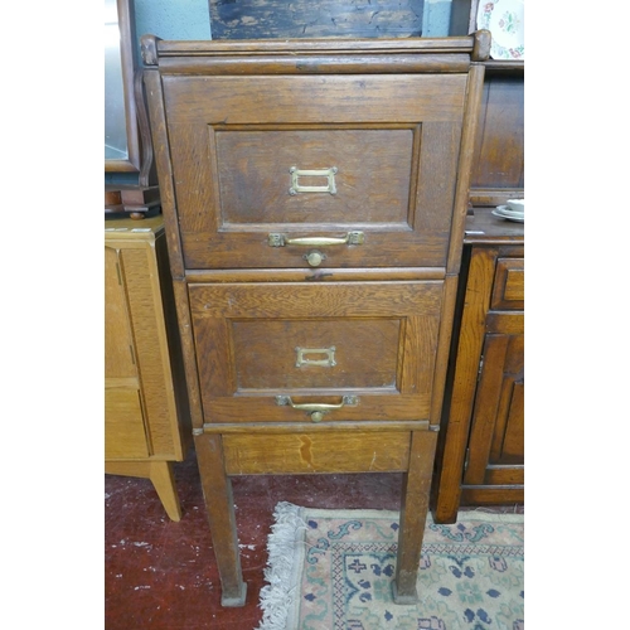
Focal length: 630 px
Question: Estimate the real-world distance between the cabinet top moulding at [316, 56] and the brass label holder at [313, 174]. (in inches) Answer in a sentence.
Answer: The estimated distance from the brass label holder at [313, 174] to the cabinet top moulding at [316, 56] is 6.5 in.

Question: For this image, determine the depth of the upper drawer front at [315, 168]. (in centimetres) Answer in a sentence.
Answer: The upper drawer front at [315, 168] sits 96.2 cm from the camera.

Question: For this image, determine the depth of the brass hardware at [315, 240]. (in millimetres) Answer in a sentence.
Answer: Along the camera's viewing axis, the brass hardware at [315, 240] is 974 mm out.

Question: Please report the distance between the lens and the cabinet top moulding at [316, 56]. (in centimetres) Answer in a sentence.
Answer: Along the camera's viewing axis, the cabinet top moulding at [316, 56] is 89.4 cm out.

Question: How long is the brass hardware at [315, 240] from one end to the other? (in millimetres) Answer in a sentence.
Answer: The longest side of the brass hardware at [315, 240] is approximately 149 mm.

